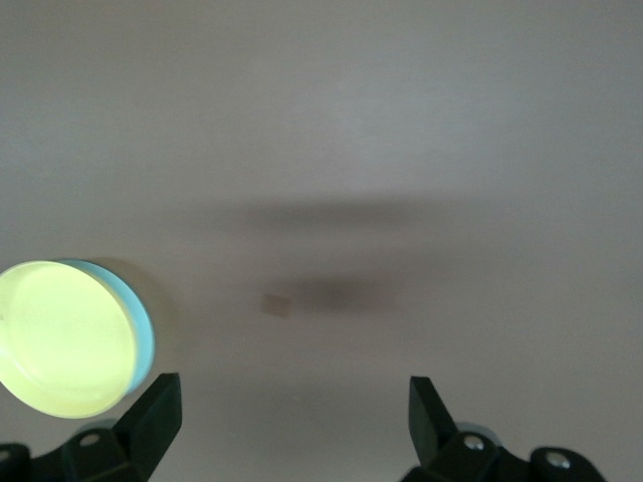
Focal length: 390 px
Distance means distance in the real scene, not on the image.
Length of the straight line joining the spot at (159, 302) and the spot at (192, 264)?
I'd say 6.4 centimetres.
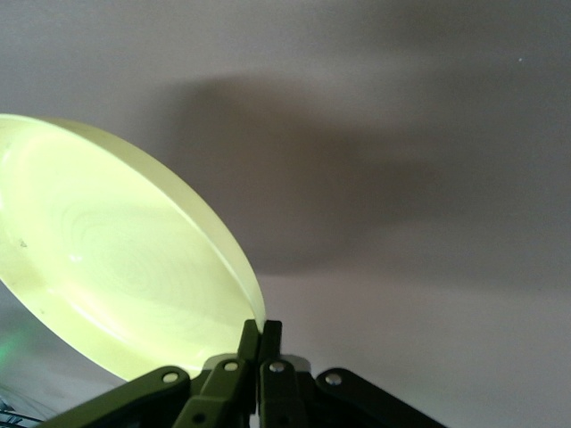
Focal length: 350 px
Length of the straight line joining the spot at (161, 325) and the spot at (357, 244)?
I'd say 16.8 centimetres.
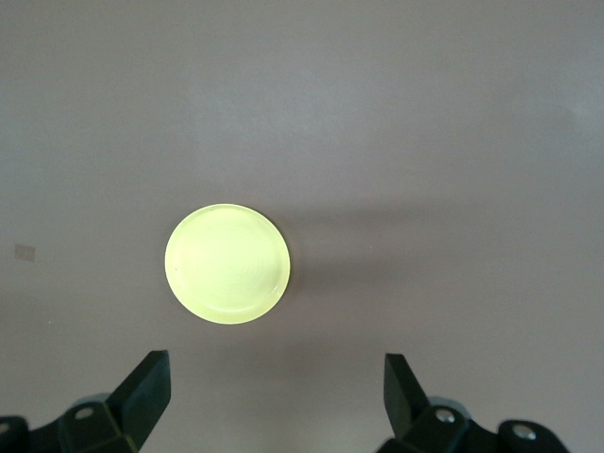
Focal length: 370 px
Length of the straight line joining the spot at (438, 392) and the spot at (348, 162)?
I'd say 39.7 centimetres.
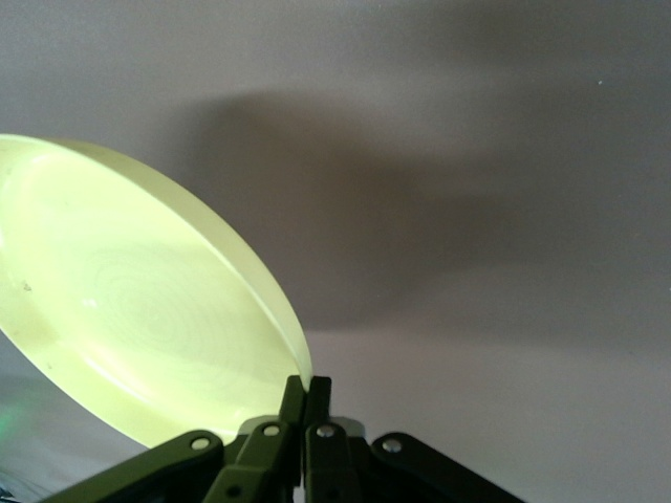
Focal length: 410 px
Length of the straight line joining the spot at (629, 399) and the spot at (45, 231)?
I'd say 36.8 centimetres.
